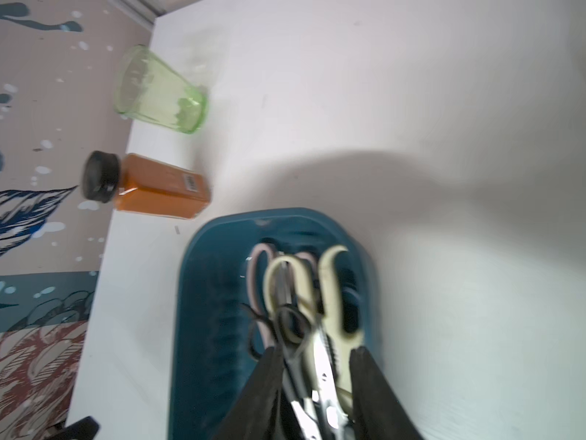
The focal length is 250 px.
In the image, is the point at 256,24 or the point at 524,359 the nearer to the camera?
the point at 524,359

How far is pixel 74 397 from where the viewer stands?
16.53 inches

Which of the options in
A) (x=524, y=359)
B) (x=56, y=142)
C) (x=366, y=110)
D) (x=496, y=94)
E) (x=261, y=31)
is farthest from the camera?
(x=56, y=142)

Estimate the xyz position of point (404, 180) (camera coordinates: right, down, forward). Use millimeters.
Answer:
(85, -28, 181)

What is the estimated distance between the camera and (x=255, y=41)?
11.49 inches

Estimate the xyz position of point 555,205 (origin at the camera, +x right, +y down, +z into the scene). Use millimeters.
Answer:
(154, -8, 133)

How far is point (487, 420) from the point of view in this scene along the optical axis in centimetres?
13.9

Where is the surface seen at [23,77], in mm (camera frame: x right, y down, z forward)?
(-371, -183, 370)

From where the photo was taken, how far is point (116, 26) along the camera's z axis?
0.429m

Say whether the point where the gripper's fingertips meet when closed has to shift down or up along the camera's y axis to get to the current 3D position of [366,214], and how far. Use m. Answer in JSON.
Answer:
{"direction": "up", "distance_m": 0.054}

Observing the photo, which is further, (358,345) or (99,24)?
(99,24)

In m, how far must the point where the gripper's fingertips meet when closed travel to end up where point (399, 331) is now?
0.104

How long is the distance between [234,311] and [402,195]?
0.179m

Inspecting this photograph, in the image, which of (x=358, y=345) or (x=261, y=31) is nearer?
(x=358, y=345)

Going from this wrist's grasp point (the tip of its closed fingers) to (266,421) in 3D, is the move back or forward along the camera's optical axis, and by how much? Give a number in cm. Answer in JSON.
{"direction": "back", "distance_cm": 2.2}

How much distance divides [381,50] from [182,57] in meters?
0.302

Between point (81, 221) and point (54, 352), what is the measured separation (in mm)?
225

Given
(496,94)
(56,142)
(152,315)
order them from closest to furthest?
(496,94) < (152,315) < (56,142)

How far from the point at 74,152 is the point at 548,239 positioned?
594 millimetres

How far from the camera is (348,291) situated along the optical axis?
17.4 cm

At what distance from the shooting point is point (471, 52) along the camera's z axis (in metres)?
0.166

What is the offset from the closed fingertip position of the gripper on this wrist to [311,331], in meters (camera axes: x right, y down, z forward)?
(0.006, 0.023, 0.078)

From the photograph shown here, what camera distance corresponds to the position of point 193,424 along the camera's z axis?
189 millimetres

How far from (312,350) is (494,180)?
0.531ft

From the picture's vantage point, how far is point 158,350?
0.315 metres

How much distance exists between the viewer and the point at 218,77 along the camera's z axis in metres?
0.320

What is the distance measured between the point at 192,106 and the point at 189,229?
0.138 m
